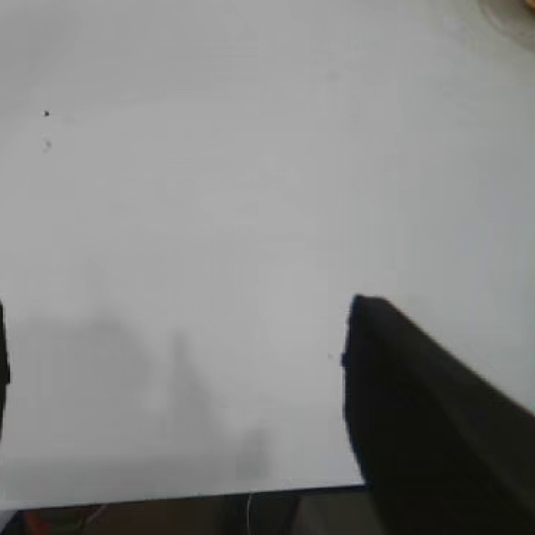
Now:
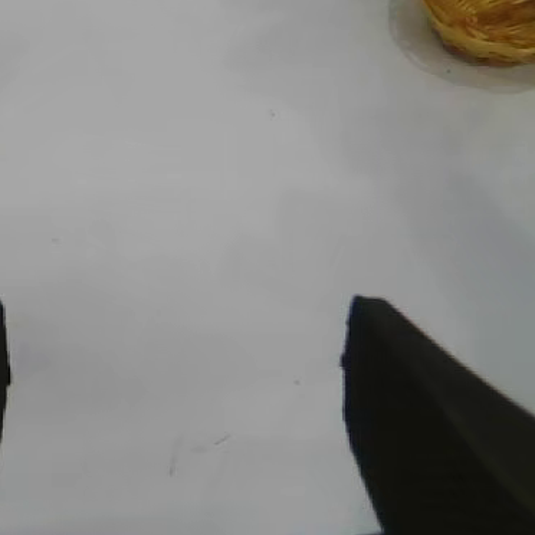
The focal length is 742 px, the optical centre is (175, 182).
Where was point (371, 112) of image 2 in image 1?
[436, 83]
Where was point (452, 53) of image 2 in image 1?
[532, 11]
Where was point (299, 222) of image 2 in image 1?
[351, 206]
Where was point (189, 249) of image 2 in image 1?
[244, 228]
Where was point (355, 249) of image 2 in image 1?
[401, 238]
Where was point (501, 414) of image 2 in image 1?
on the gripper
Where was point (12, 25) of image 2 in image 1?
out of view
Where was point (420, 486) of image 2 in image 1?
on the gripper
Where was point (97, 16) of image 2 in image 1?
out of view
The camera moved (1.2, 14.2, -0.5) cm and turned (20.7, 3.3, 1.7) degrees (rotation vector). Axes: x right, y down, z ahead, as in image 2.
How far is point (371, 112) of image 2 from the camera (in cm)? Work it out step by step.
Match in image 1: (436, 83)
Lens distortion: small
Without the rotation = (436, 83) rotated by (-20.7, -3.3, -1.7) degrees = (393, 347)
Parallax in y = 347 - 112 = 235 px
Pixels from centre = 347 - 182 = 165 px
Depth = (focal length × move down - pixels from centre × move ahead) / parallax = (742 × 14.2 - 165 × (-0.5)) / 235 = (10536.4 - (-82.5)) / 235 = 10618.9 / 235 = 45.2 cm
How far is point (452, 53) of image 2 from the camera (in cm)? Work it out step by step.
Match in image 1: (532, 11)
Lens distortion: small
Without the rotation = (532, 11) rotated by (-20.7, -3.3, -1.7) degrees = (473, 274)
Parallax in y = 274 - 53 = 221 px
Pixels from centre = 274 - 182 = 92 px
Depth = (focal length × move down - pixels from centre × move ahead) / parallax = (742 × 14.2 - 92 × (-0.5)) / 221 = (10536.4 - (-46)) / 221 = 10582.4 / 221 = 47.9 cm
